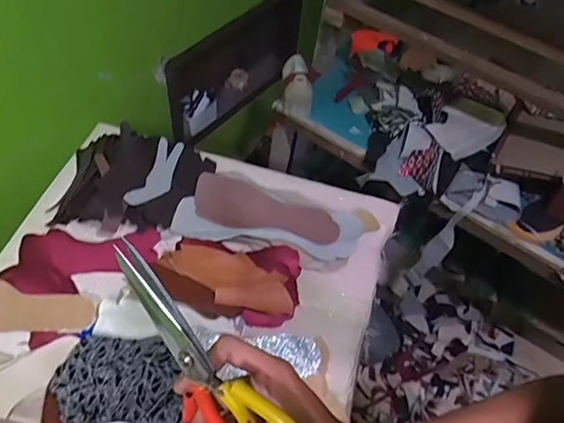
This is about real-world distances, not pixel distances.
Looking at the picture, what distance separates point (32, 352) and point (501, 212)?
3.088 feet

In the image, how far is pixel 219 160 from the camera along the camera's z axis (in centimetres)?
88.4

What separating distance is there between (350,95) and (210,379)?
1.009 meters

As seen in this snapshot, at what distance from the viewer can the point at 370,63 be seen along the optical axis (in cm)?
122.1

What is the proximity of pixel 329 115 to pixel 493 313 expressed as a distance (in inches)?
36.97

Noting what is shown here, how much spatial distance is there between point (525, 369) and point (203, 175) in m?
1.260

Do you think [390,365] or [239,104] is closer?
[390,365]

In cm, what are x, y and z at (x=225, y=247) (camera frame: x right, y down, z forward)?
(-9.6, 6.1, 79.3)

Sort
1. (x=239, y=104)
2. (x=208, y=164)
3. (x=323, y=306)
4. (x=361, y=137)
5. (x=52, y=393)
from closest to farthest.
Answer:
(x=52, y=393) → (x=323, y=306) → (x=208, y=164) → (x=361, y=137) → (x=239, y=104)

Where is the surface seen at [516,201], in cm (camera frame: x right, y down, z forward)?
(51.5, -2.3, 104.4)

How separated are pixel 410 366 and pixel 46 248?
1.155m

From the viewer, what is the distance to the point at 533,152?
1.090 meters

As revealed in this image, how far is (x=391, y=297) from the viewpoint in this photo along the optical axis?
1.632 metres

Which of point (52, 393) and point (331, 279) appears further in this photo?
point (331, 279)

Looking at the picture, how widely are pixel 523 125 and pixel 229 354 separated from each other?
105.0 centimetres

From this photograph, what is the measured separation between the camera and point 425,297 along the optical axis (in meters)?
1.661

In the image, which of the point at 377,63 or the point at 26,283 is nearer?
the point at 26,283

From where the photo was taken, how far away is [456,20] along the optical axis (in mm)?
1043

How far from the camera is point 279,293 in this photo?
73.7 cm

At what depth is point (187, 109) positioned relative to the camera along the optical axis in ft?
4.902

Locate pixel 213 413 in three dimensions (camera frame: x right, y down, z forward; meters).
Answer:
(-0.047, 0.139, 0.319)

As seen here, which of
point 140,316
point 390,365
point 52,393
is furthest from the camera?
point 390,365

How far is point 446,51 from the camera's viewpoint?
0.956m
